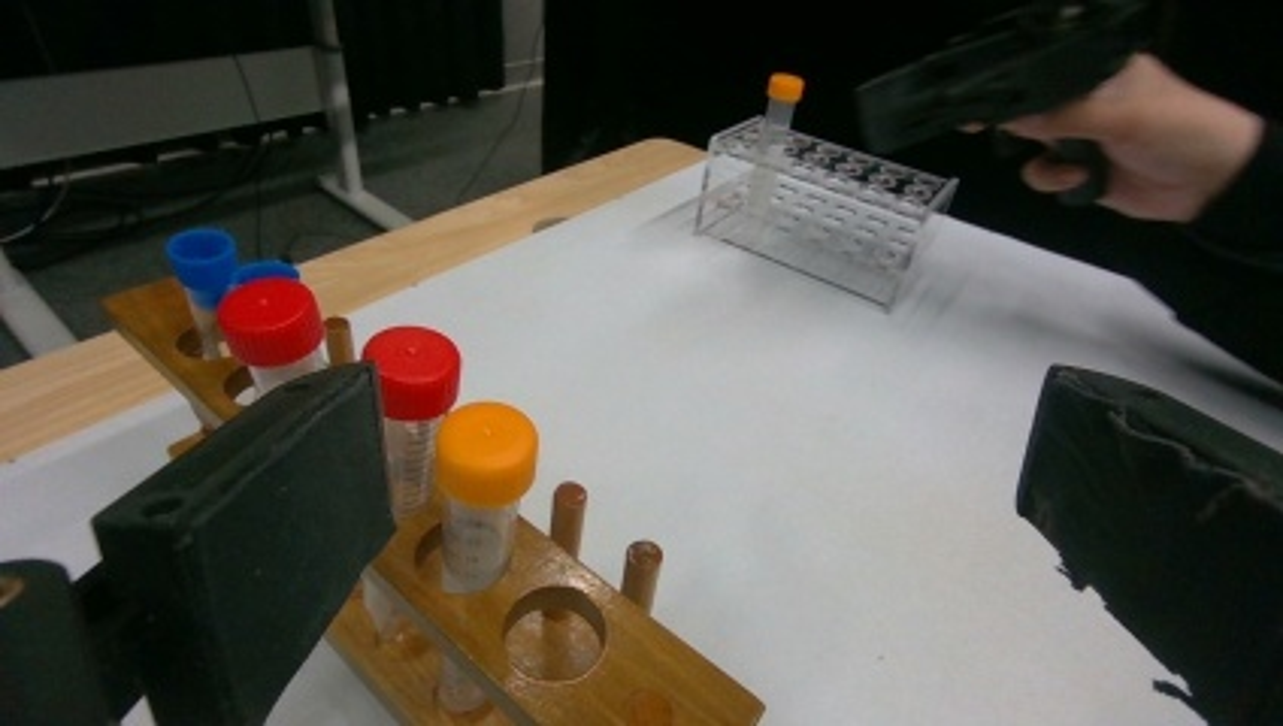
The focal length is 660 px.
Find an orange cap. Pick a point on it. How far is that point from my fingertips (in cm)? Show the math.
Where the fingertips would meet: pixel (697, 407), depth ≈ 11.4 cm
Orange cap: pixel (488, 437), depth ≈ 13.3 cm
Ahead = object depth − fingertip depth = 13.3 − 11.4 = 1.9 cm
Right of the fingertips ≈ -4.1 cm
Down from the fingertips ≈ 0.7 cm
Total distance = √(ahead² + right² + down²) = √(1.9² + (-4.1)² + 0.7²) = 4.6 cm
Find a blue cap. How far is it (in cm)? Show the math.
Position in the image: (201, 249)
Edges: (201, 228), (201, 304)
Size in pixels = 304 − 228 = 76 px
Physical size ≈ 2.2 cm
Depth = focal length × physical size ÷ size in pixels = 660 × 2.2 ÷ 76 = 19.1 cm
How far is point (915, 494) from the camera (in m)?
0.31
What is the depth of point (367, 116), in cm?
223.6
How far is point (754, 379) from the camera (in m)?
0.36
